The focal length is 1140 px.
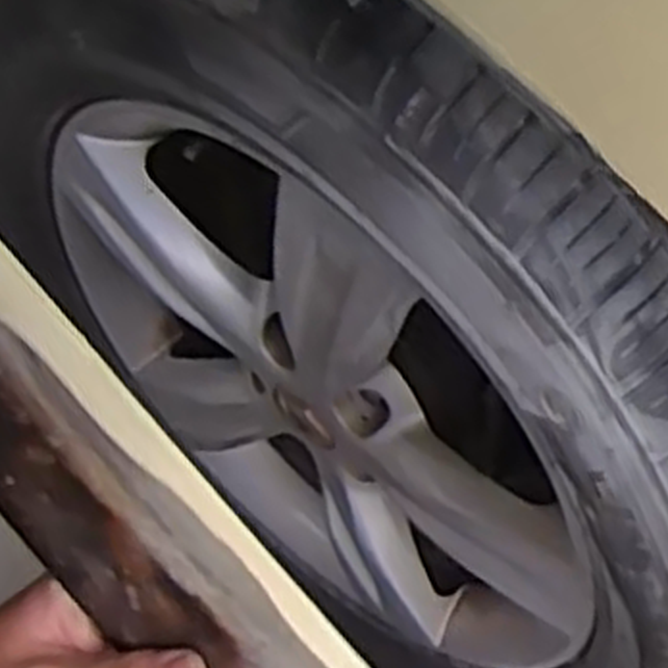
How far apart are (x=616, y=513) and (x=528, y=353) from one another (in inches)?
3.67

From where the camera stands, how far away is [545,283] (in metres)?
0.466

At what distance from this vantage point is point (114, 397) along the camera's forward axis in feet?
1.118

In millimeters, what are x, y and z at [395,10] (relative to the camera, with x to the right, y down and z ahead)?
(26, -129, 472)

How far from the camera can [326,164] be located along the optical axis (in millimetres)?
508

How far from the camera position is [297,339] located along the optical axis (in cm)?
70.3

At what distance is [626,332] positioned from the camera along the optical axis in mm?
461

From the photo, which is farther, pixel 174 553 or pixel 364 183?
pixel 364 183

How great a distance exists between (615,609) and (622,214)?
0.244m

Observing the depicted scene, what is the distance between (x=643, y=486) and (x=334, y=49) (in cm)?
22.9

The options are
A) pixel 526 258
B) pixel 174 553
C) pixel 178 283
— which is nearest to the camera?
pixel 174 553

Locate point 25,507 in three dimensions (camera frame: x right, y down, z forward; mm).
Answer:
(-102, 58, 380)

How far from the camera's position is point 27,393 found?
0.361 metres

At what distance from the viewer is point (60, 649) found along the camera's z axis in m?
0.379

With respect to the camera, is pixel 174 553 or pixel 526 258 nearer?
pixel 174 553

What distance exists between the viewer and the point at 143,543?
0.356 m

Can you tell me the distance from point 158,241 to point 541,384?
0.319 m

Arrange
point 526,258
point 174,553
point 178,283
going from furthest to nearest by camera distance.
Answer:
point 178,283 → point 526,258 → point 174,553

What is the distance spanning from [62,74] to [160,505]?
14.04 inches

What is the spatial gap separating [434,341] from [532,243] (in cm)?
27.3

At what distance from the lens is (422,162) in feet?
1.543

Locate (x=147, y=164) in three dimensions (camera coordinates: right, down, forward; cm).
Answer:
(-11.3, -10.1, 71.3)
